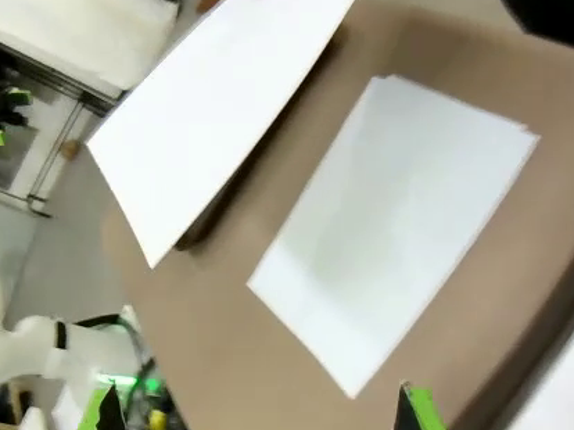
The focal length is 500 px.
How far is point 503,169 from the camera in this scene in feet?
1.378

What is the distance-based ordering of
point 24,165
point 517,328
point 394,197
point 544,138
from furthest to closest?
point 24,165, point 394,197, point 544,138, point 517,328

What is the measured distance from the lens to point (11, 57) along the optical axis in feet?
11.236

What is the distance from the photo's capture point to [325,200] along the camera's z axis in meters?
0.562

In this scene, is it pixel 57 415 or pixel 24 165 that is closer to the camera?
pixel 57 415

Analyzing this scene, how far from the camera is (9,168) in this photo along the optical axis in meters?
3.899

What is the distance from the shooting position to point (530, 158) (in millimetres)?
405

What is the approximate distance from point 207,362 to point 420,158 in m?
0.354

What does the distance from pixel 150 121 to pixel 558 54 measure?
386 mm

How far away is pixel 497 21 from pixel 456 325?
59.40 inches

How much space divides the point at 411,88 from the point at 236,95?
0.797ft

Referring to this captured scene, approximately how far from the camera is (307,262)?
21.54 inches

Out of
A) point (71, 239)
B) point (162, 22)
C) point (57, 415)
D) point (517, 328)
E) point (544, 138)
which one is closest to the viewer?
point (517, 328)

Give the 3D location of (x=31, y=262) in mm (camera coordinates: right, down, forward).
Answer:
(-2286, 405, 4063)

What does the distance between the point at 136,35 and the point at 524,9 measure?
11.790 ft

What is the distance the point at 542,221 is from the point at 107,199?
3.176m

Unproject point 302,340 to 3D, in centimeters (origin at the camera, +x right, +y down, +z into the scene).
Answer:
(1.7, 13.1, 51.1)

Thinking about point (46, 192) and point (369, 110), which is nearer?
point (369, 110)

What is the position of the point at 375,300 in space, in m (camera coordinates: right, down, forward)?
(0.084, 0.080, 0.468)

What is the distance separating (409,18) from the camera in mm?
576

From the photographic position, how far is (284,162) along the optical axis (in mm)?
635

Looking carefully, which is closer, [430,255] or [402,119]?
[430,255]

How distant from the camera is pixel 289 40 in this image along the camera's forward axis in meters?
0.368
